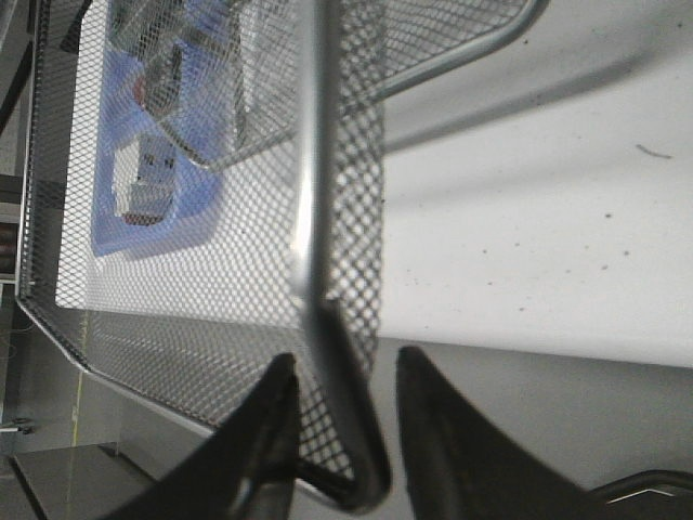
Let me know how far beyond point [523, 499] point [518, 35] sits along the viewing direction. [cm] 8.5 centimeters
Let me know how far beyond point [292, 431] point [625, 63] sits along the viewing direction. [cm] 6.9 centimeters
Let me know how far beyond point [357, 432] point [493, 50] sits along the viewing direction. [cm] 7.0 centimeters
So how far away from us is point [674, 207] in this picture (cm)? 15.1 centimeters
